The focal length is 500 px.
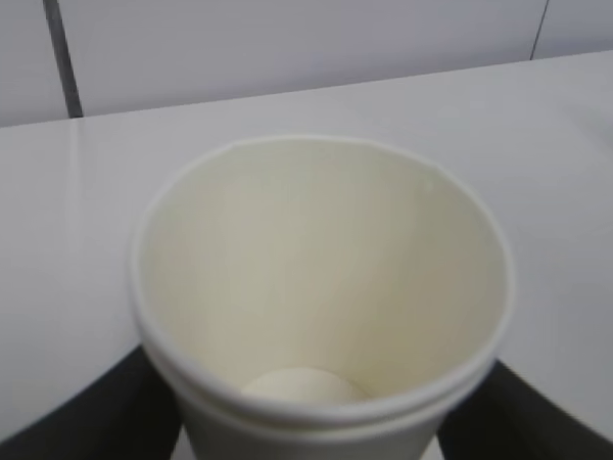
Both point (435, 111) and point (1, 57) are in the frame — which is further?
point (435, 111)

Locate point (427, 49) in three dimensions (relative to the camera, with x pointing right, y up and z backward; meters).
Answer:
(0.100, 0.149, -0.414)

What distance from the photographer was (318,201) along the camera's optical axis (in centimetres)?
12.0

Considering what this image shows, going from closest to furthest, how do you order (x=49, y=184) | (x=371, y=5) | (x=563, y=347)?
(x=563, y=347), (x=49, y=184), (x=371, y=5)

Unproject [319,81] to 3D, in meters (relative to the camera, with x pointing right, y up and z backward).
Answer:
(0.010, 0.115, -0.386)

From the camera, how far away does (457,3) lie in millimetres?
400

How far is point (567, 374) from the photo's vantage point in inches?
6.72

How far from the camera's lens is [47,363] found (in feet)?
0.542

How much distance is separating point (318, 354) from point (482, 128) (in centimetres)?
23.0

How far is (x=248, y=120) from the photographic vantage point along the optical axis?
1.054ft

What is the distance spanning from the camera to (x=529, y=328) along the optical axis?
0.187 m

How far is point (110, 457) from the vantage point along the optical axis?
0.255 ft

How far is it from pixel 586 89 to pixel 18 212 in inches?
15.68

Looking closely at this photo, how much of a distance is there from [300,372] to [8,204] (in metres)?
0.165

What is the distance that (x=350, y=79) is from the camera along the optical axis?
0.398 metres

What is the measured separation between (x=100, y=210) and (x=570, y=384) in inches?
7.99

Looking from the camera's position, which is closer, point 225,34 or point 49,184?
point 49,184

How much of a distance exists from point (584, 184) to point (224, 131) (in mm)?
207

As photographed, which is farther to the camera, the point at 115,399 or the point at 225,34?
the point at 225,34

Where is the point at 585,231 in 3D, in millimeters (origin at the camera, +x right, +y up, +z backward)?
(131, -1, -238)

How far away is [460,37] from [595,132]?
147 mm

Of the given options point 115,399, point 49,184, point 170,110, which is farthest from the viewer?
point 170,110

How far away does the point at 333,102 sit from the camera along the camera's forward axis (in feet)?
1.148
